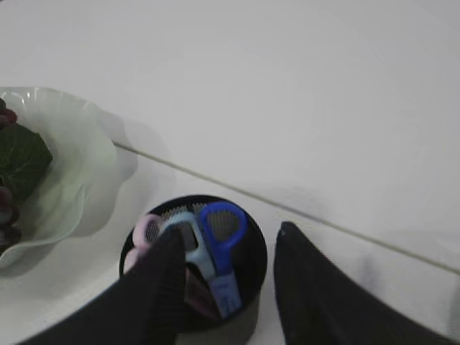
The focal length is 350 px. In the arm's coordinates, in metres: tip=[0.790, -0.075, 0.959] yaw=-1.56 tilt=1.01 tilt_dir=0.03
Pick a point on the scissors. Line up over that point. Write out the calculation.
Scissors: at (216, 247)
Going straight down, the gripper lands at: (230, 294)
Offset right in the picture ≈ -0.008 m
Offset up in the picture ≈ 0.023 m
Picture right, in the arm's axes = (cos(yaw), sin(yaw)) = (cos(-1.56), sin(-1.56)) = (0.011, -1.000)
Picture up, in the arm's axes = (-sin(yaw), cos(yaw)) = (1.000, 0.011)
Move = offset right * picture right + offset up * picture up = -0.008 * (0.011, -1.000) + 0.023 * (1.000, 0.011) = (0.023, 0.008) m
Target = tip + move = (0.790, -0.075) + (0.023, 0.008) = (0.813, -0.067) m
Length of the move = sqrt(0.023^2 + 0.008^2) = 0.024 m
Lined up before moving (within 0.02 m)? 0.024 >= 0.02, so no
